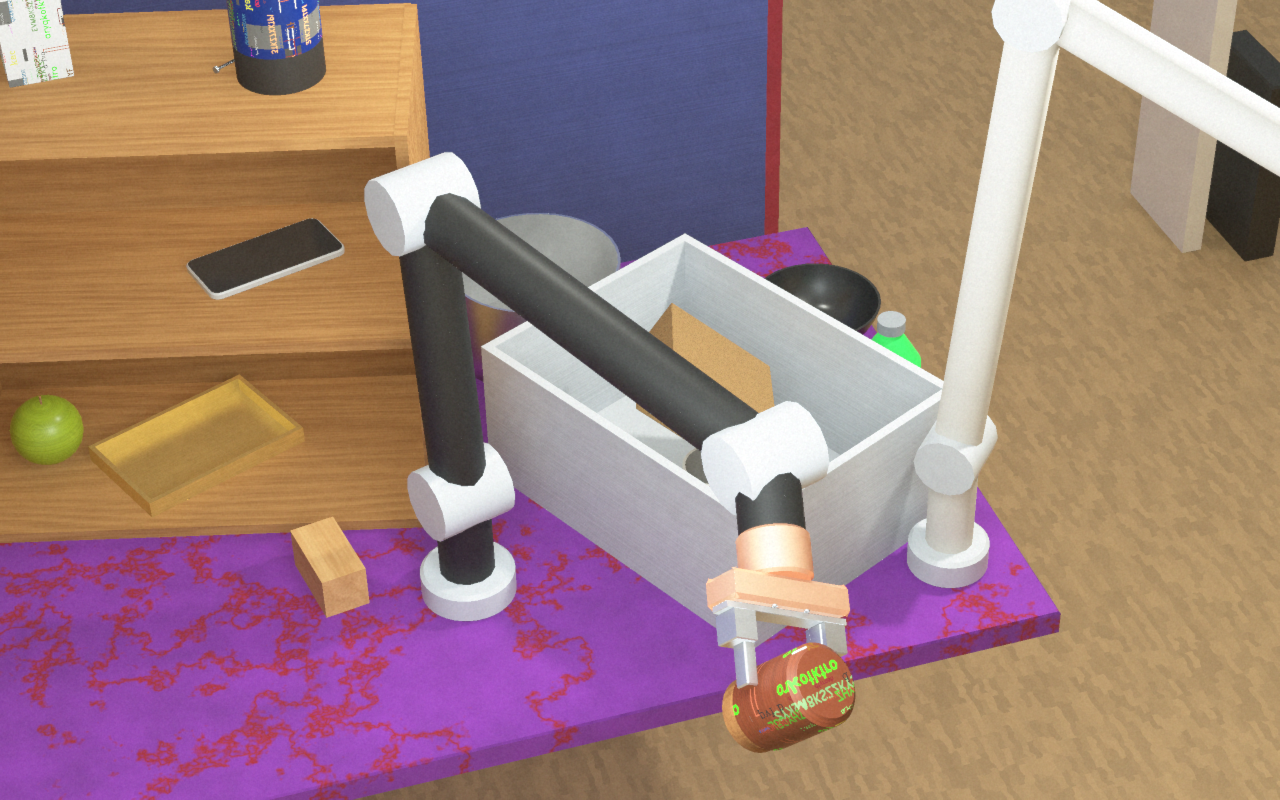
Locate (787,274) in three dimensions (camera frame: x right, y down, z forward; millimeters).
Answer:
(174, -148, 2899)

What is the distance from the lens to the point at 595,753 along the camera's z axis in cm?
346.3

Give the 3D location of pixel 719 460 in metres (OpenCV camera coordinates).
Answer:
(0.067, 0.051, 2.078)

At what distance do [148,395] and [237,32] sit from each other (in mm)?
584

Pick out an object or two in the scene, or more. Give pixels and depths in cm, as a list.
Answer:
- phone (264, 258): 256.7 cm
- block (330, 567): 250.0 cm

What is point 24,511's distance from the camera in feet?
8.640

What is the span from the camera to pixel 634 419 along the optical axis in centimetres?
275.4

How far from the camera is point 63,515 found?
262.7 cm

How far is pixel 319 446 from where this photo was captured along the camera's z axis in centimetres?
271.1

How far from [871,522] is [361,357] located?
64.5cm

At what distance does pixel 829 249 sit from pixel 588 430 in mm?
2000

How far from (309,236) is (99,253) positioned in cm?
22.3

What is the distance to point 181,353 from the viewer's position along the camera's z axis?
8.092 feet

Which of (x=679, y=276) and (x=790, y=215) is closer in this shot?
(x=679, y=276)

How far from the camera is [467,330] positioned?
234.1 centimetres

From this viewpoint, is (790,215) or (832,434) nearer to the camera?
(832,434)

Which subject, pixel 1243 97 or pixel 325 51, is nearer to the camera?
pixel 1243 97

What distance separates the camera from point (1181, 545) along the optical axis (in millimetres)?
3787
